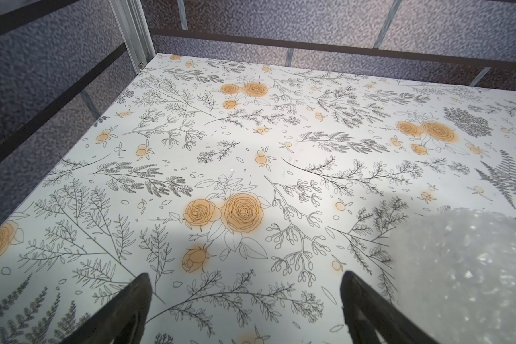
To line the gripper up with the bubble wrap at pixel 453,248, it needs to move 12.0 centimeters right.
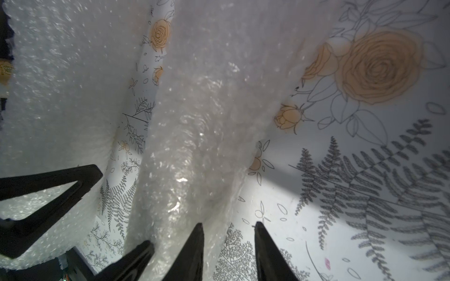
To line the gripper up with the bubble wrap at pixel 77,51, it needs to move 12.8 centimeters left.
